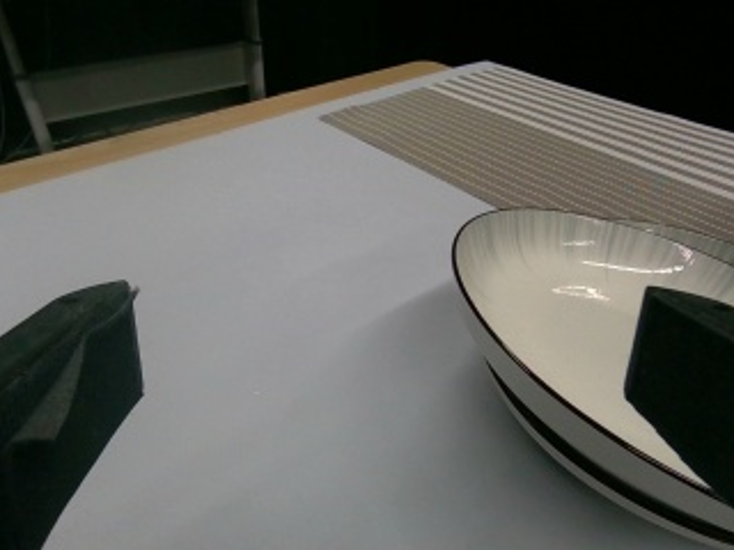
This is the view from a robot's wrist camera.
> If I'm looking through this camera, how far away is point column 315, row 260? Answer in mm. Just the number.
312
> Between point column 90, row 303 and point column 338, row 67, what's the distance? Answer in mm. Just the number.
1736
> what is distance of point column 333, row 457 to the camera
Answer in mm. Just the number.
208
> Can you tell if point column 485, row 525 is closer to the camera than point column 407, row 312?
yep
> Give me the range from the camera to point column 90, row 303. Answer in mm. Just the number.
74
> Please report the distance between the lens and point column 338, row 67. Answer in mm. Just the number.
1662
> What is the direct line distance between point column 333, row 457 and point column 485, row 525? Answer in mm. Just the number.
64
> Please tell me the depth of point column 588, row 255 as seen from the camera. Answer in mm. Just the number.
284
